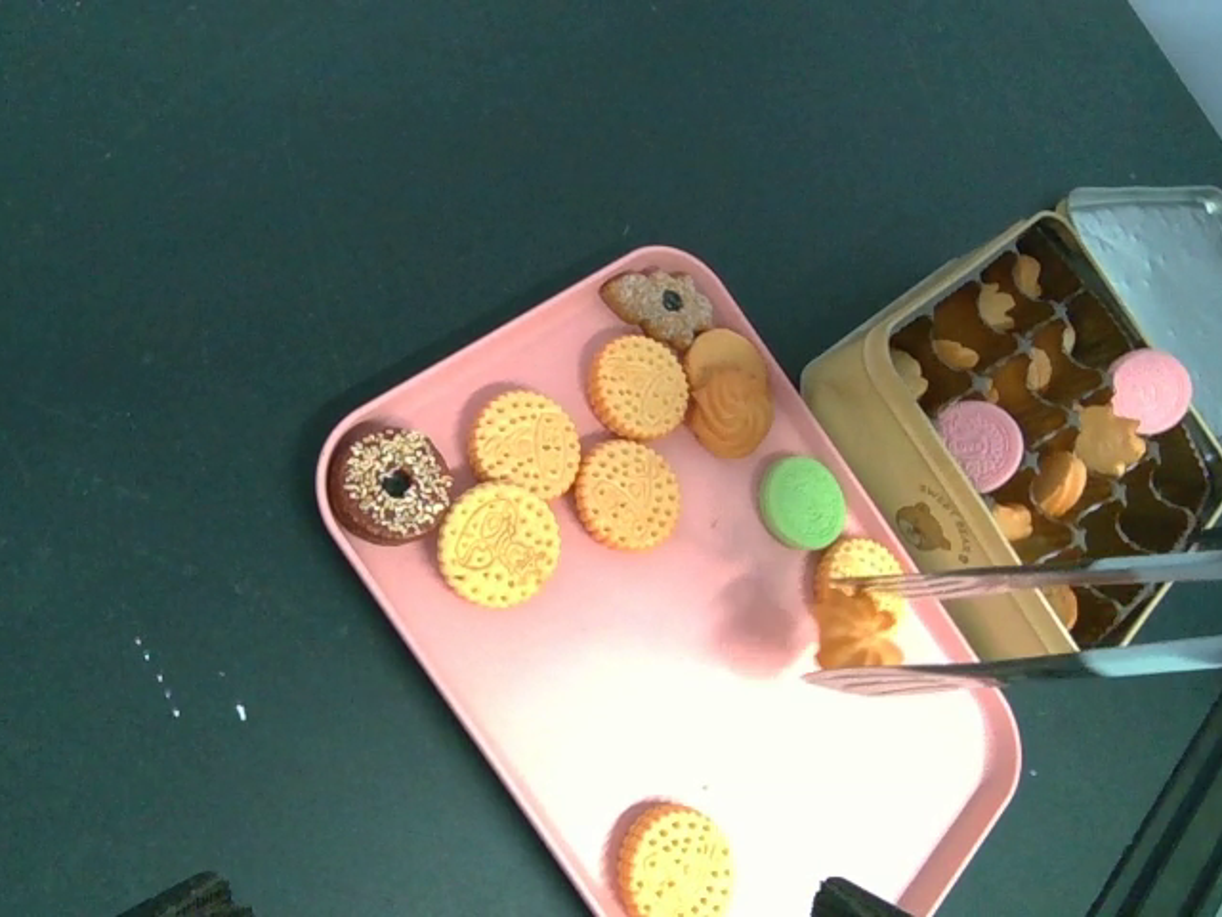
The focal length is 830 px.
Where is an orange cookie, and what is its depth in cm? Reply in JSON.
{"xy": [636, 373], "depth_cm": 36.1}
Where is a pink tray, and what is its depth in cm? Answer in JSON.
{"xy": [631, 698], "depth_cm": 33.2}
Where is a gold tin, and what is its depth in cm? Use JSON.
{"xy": [1142, 511], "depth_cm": 42.7}
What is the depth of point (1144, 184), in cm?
59.2
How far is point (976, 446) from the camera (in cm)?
37.9
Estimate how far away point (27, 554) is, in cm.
26.8
